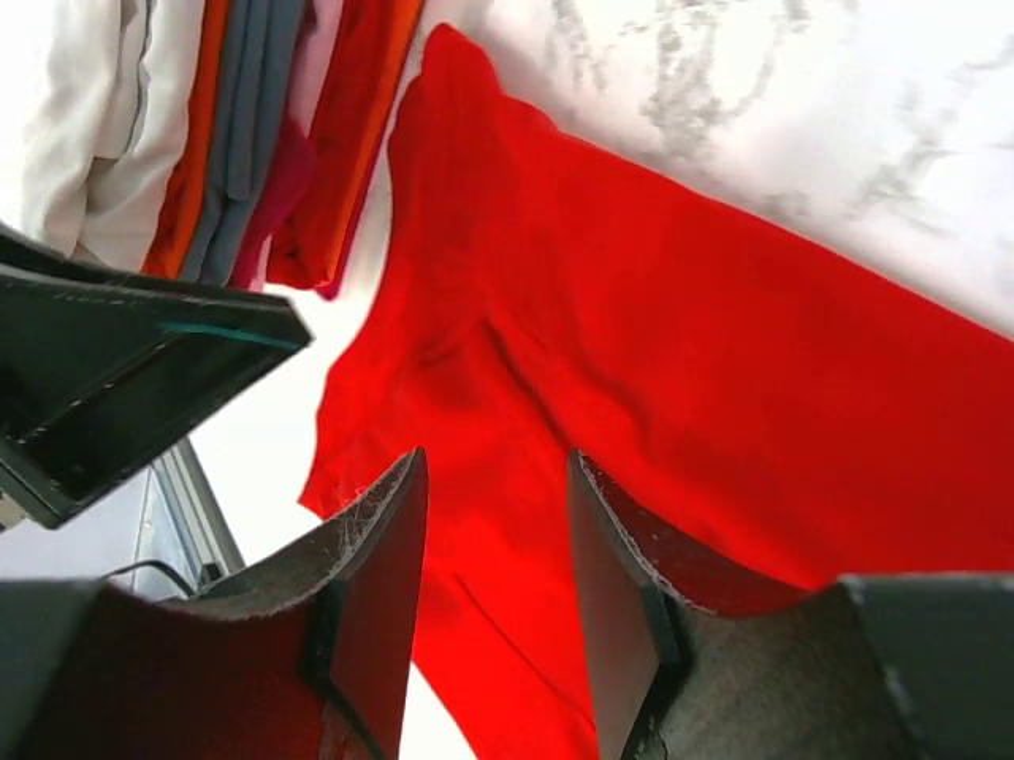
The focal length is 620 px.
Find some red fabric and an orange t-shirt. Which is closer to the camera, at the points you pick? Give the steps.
Red fabric: at (783, 402), depth: about 16.7 cm
Orange t-shirt: at (374, 32), depth: about 28.8 cm
Comparison: 16.7 < 28.8
Answer: red fabric
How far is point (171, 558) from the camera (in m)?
0.625
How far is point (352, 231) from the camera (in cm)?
34.6
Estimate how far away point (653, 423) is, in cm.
19.6
